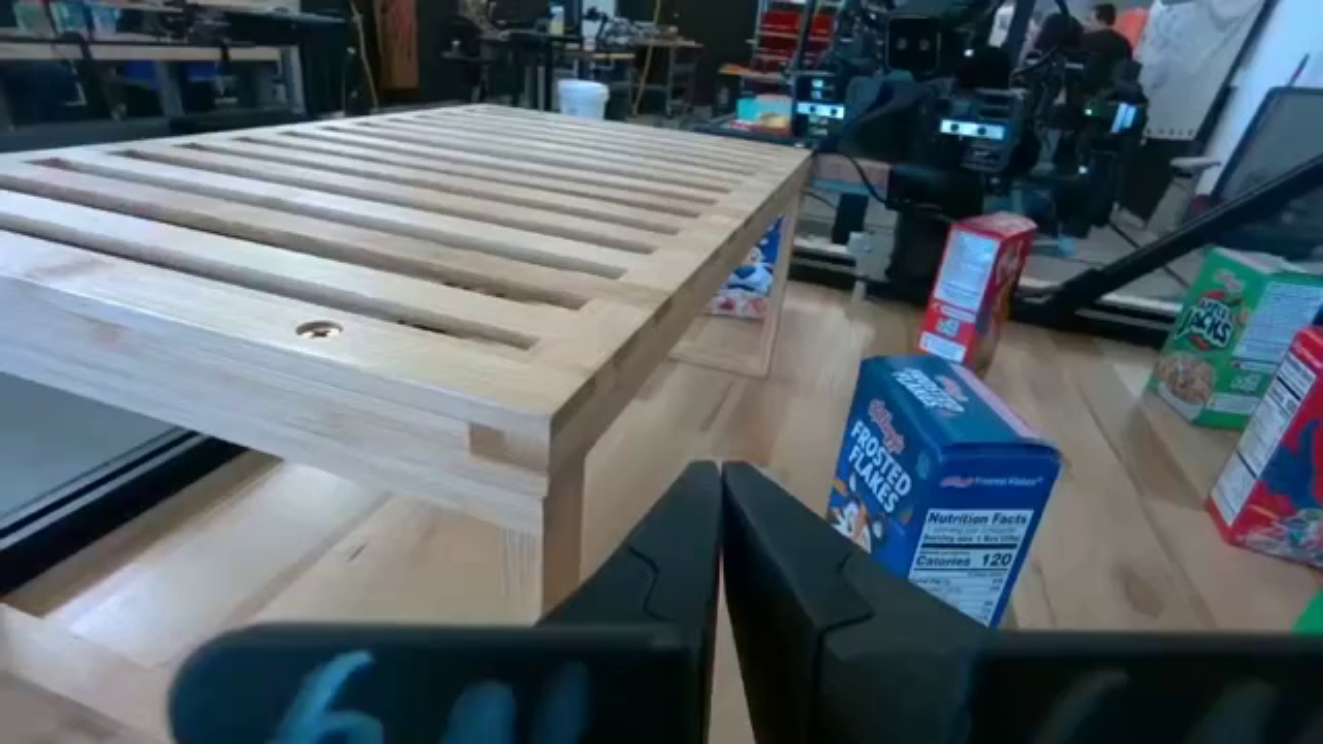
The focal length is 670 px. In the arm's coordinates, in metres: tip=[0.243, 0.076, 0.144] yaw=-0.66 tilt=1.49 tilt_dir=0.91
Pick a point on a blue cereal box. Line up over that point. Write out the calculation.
Blue cereal box: at (943, 482)
Going straight down, the gripper lands: below the picture
Error right in the picture ~ 0.082 m
Error up in the picture ~ 0.087 m
Picture right, in the arm's axes = (cos(yaw), sin(yaw)) = (cos(-0.66), sin(-0.66)) = (0.790, -0.613)
Picture up, in the arm's axes = (-sin(yaw), cos(yaw)) = (0.613, 0.790)
Move = error right * picture right + error up * picture up = 0.082 * (0.790, -0.613) + 0.087 * (0.613, 0.790) = (0.118, 0.018) m
Goal = tip + move = (0.243, 0.076) + (0.118, 0.018) = (0.361, 0.094) m
Distance to move = sqrt(0.118**2 + 0.018**2) = 0.119 m
Lined up already (within 0.02 m)? 0.119 >= 0.02, so no
